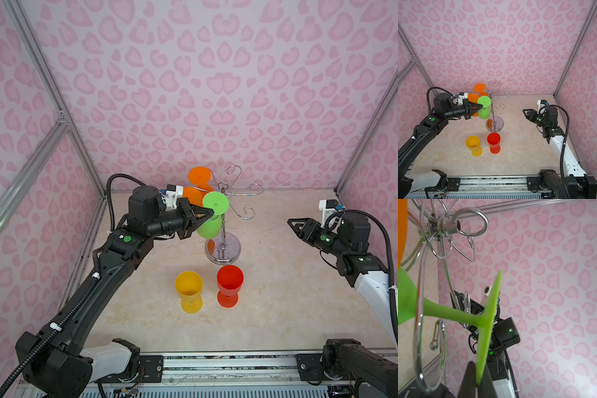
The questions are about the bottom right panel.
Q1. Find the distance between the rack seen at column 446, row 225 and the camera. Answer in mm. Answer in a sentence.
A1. From the viewpoint of this photo, the rack seen at column 446, row 225 is 121 millimetres away.

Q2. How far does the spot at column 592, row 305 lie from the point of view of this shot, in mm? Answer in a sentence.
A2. The spot at column 592, row 305 appears at a camera distance of 755 millimetres.

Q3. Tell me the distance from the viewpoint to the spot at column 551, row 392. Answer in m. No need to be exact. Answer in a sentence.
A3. The camera sees the spot at column 551, row 392 at a depth of 0.78 metres.

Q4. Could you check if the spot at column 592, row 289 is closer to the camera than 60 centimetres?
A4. no

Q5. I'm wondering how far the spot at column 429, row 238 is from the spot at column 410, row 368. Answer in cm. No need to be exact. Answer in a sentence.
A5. The Euclidean distance from the spot at column 410, row 368 to the spot at column 429, row 238 measures 57 centimetres.

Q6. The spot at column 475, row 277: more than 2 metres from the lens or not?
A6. no

